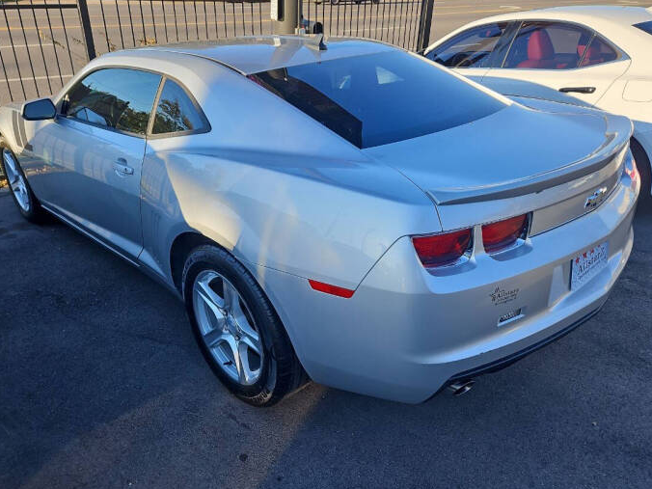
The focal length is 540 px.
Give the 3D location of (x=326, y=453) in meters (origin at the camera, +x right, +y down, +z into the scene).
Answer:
(0.00, 0.90, 2.37)

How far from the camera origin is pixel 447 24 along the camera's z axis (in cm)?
2070

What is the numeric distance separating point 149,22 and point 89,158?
19.0 m

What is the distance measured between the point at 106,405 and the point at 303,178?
5.02 feet

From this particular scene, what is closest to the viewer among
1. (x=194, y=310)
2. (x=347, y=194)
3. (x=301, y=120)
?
(x=347, y=194)

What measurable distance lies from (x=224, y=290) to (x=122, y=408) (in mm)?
767

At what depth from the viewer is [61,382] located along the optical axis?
2808 millimetres

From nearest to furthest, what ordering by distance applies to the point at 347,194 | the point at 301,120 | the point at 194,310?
the point at 347,194 < the point at 301,120 < the point at 194,310

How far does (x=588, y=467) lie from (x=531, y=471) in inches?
9.4

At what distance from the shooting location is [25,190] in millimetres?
4446

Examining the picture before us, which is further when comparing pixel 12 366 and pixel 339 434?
pixel 12 366

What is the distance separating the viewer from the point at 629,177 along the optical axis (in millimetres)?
2701

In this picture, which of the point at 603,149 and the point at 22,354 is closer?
the point at 603,149

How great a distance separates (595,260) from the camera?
7.66 ft

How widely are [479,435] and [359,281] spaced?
3.50 ft

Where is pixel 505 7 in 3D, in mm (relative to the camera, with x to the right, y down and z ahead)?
(10359, -13679, 31227)

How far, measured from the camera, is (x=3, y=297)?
3.56m

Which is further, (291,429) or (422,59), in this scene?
(422,59)

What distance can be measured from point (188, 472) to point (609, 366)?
2.15 metres

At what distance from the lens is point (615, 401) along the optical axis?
2628 mm

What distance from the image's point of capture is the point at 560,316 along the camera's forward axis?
221 centimetres

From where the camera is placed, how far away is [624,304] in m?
3.41

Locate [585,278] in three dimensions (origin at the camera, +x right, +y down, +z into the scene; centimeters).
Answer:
(109, 14, 231)
